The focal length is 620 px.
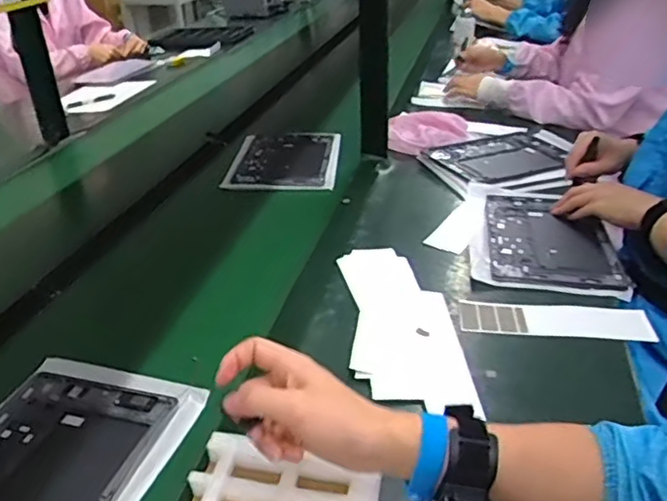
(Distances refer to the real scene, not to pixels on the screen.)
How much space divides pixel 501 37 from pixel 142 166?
1218 mm

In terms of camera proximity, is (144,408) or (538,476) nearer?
(538,476)

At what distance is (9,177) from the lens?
1182 mm

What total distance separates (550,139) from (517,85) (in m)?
0.200

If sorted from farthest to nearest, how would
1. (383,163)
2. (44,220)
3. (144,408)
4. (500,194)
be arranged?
(44,220), (383,163), (500,194), (144,408)

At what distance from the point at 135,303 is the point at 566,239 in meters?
0.671

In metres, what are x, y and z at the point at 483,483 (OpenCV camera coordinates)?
(0.109, 0.169, 0.451)

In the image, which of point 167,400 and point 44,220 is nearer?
point 167,400

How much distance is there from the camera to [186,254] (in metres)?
1.041

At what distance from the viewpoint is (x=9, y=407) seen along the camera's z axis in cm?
61.7

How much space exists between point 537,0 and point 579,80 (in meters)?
1.155

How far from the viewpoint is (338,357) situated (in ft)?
2.232

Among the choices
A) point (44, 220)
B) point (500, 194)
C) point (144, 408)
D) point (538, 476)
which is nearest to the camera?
point (538, 476)

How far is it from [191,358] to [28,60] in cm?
67.7

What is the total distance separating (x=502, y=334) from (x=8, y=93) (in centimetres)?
179.7

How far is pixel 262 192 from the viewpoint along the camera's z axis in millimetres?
1068

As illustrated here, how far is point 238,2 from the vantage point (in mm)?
2497

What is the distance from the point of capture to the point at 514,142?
1187 millimetres

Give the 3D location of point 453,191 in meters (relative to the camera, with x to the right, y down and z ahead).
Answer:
(0.198, -0.096, 1.022)

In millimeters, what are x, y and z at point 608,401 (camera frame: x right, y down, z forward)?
(266, 146, 600)

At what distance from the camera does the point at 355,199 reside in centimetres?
100.7

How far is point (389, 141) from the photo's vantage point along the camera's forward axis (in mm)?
1155

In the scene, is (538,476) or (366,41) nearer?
(538,476)
